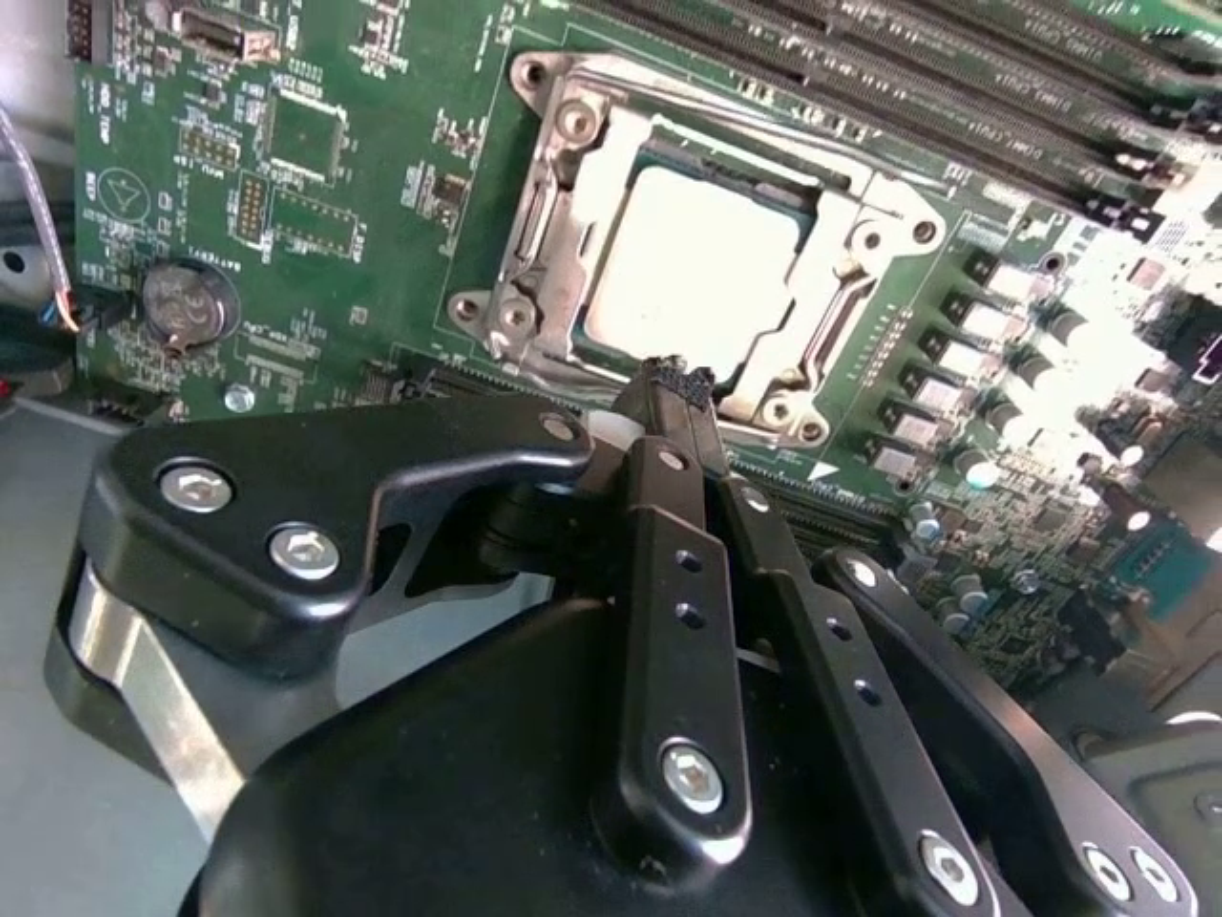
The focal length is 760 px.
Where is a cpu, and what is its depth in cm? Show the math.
Pixel: (697, 268)
Opposite edges: (611, 249), (786, 308)
Span in pixels = sqrt((786 - 611)**2 + (308 - 249)**2) = 185 px
Real span ~ 4.3 cm
Distance from the camera = focal length * real span / span in pixels = 760 * 4.3 / 185 = 17.7 cm
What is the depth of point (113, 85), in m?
0.166
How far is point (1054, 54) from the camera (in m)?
0.151
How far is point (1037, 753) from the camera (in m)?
0.093
